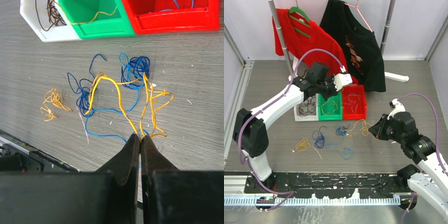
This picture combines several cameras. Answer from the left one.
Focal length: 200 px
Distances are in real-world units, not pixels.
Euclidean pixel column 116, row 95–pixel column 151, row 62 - 86 mm.
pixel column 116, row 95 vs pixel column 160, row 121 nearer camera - Pixel column 160, row 121.
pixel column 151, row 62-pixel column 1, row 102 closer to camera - Pixel column 151, row 62.
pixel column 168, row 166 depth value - 82 mm.
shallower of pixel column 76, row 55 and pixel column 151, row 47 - Pixel column 151, row 47.
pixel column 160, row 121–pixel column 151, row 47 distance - 118 mm.
